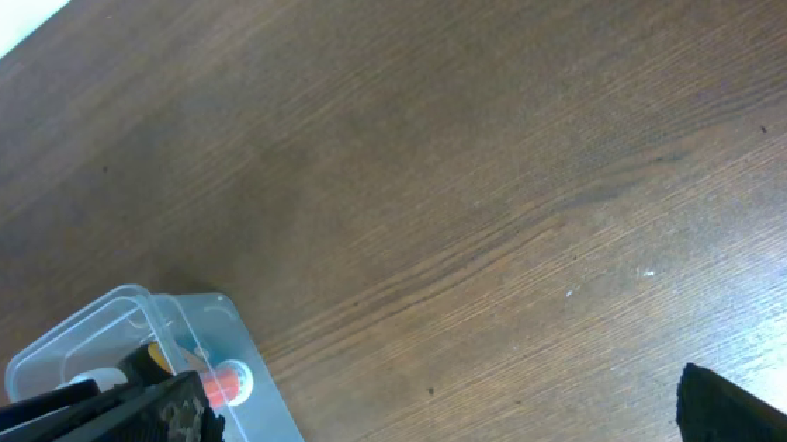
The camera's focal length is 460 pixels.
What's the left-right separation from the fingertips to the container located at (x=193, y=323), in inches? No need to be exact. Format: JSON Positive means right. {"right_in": -7}
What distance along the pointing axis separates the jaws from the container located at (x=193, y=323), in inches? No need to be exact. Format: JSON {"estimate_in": 8}
